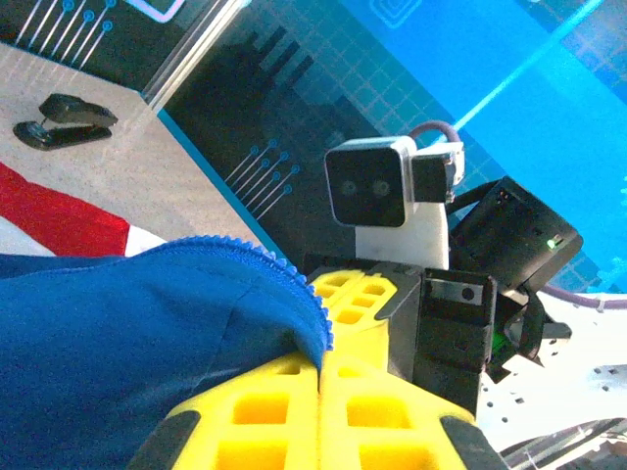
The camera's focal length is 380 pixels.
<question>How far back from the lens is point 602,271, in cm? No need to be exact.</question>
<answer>approximately 63cm</answer>
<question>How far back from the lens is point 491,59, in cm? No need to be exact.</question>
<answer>approximately 65cm</answer>
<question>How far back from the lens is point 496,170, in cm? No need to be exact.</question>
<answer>approximately 66cm</answer>
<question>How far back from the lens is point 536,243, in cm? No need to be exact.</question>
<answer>approximately 23cm</answer>
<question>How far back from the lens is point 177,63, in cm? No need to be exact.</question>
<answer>approximately 80cm</answer>
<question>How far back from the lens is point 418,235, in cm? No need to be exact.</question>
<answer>approximately 20cm</answer>
